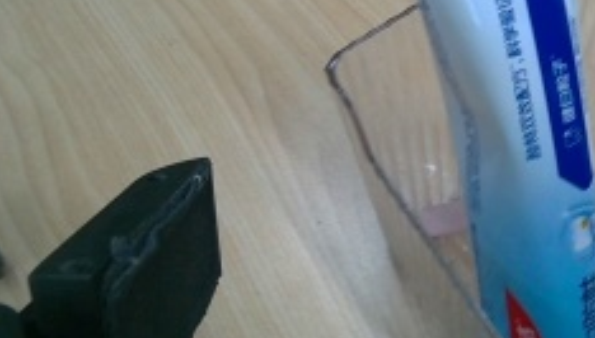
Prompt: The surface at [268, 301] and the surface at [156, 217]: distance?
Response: ~15.6 cm

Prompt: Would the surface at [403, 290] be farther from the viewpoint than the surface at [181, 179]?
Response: yes

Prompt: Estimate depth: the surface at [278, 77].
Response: ~29.4 cm

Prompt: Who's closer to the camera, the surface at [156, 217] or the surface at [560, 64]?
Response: the surface at [156, 217]

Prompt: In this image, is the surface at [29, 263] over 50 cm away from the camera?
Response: no

